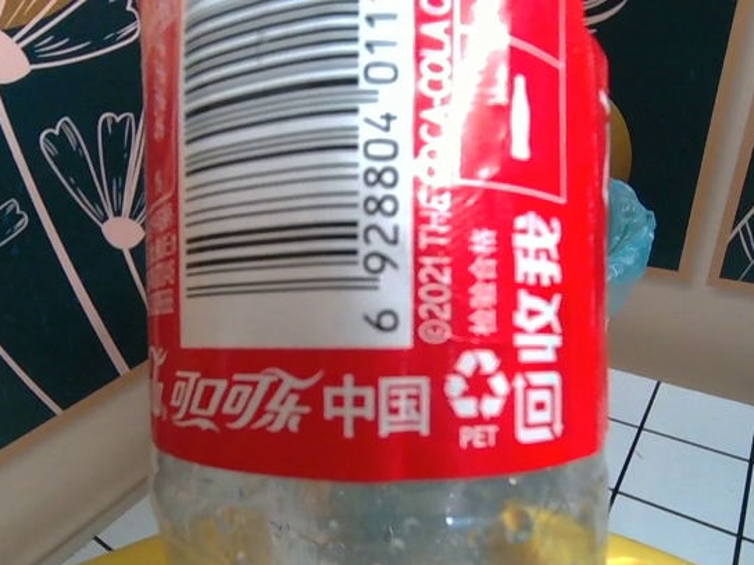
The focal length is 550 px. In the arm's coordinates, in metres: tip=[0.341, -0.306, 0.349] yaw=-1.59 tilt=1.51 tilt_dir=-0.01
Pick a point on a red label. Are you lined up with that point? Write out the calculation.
Red label: at (378, 288)
Where the gripper would land if lowered vertically: (373, 536)
Error right in the image ≈ 0.005 m
Error up in the image ≈ -0.012 m (measured in the arm's xy plane; from this camera angle, the point appears above the landing spot)
Image right, in the arm's axes = (cos(yaw), sin(yaw)) = (cos(-1.59), sin(-1.59)) = (-0.019, -1.000)
Image up, in the arm's axes = (-sin(yaw), cos(yaw)) = (1.000, -0.019)
Move = error right · image right + error up · image up = 0.005 · (-0.019, -1.000) + (-0.012) · (1.000, -0.019) = (-0.012, -0.005) m
New position = tip + move = (0.341, -0.306) + (-0.012, -0.005) = (0.329, -0.311) m
Distance to move = √((-0.012)² + (-0.005)²) = 0.013 m
Lined up (within 0.02 m)? 0.013 < 0.02, so yes
